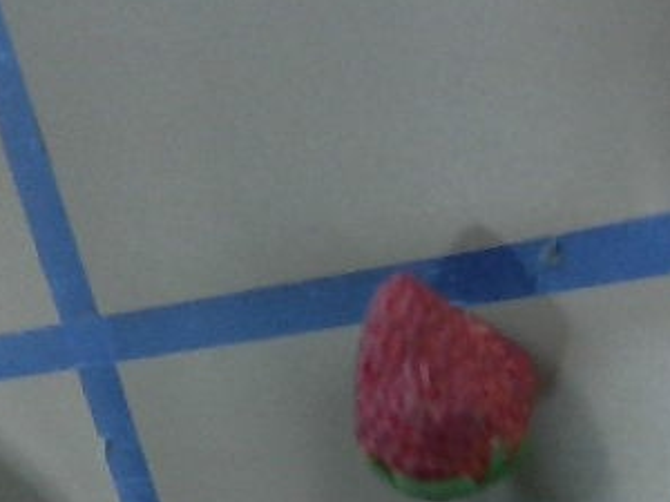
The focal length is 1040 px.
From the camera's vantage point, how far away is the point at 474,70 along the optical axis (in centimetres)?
17.4

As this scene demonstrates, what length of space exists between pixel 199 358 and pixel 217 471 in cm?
2.4

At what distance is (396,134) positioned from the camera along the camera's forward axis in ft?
0.60

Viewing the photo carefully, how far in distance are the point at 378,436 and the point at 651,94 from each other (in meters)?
0.07

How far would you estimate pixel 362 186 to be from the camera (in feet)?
0.61

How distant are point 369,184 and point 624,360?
0.05 metres

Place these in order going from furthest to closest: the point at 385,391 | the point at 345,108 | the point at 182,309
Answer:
the point at 182,309 > the point at 345,108 > the point at 385,391

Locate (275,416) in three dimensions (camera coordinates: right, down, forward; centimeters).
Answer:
(-1.1, 3.2, 20.4)

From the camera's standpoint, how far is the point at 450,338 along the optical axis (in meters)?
0.16

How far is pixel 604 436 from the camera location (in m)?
0.18

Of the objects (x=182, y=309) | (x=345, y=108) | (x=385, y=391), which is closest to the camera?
(x=385, y=391)

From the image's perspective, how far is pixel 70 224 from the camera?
215mm

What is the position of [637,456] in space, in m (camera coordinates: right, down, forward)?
(0.053, 0.036, 0.174)

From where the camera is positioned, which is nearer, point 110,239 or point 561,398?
point 561,398

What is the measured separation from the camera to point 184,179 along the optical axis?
7.94 inches

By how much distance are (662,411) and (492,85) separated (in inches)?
2.45

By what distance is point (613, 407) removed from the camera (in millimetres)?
175

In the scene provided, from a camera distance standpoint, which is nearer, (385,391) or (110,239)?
(385,391)

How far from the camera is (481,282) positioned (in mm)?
180

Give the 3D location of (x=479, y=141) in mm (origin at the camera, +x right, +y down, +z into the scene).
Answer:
(24, -18, 176)

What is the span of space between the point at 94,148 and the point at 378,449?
0.274 ft

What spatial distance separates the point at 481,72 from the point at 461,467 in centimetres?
6.5

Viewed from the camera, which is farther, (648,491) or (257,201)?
(257,201)
